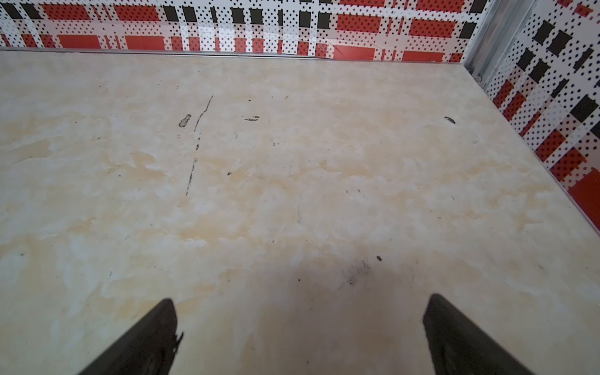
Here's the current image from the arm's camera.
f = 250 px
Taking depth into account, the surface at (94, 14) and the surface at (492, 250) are 611 mm apart.
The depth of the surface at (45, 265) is 184 mm.
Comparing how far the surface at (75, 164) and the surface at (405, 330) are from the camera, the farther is the surface at (75, 164).
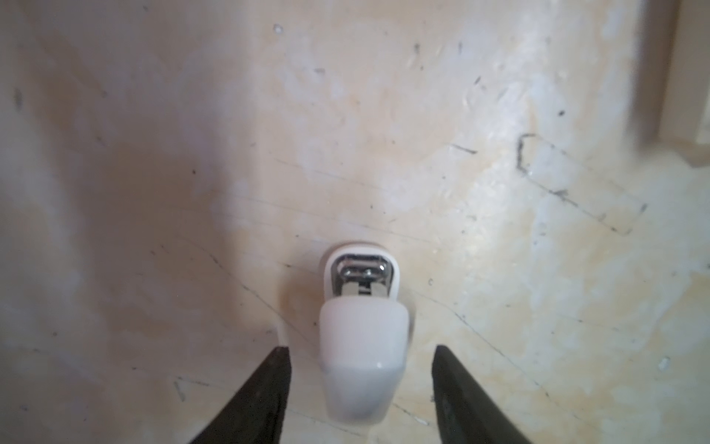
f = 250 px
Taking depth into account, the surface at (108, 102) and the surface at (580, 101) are 149 mm apart.
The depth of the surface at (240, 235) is 94 mm.
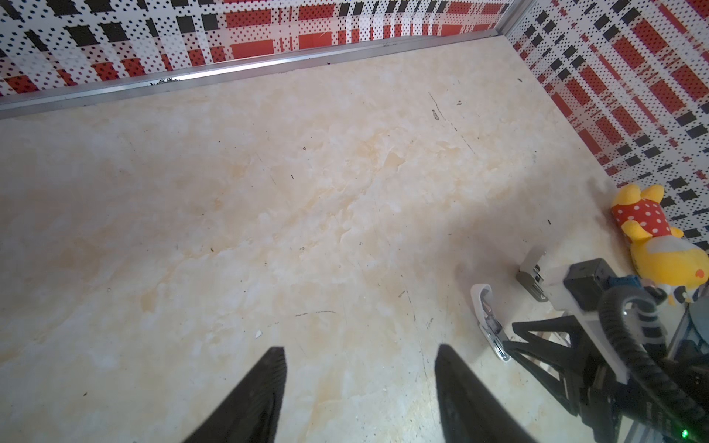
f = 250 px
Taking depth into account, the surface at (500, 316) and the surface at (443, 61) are 484 mm apart.
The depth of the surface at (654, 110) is 538 mm.
